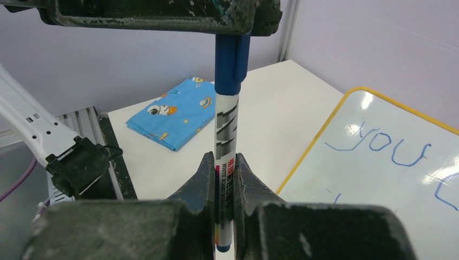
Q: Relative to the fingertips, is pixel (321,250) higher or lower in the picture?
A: Pixel (321,250) is lower in the picture.
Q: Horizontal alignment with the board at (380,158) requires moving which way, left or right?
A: Right, as far as I can tell.
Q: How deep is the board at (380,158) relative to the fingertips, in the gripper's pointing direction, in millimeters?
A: 106 millimeters along the approach axis.
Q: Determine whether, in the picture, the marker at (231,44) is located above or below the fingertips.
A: The marker at (231,44) appears above the fingertips in the picture.
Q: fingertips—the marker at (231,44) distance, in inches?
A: The gap is 3.2 inches.
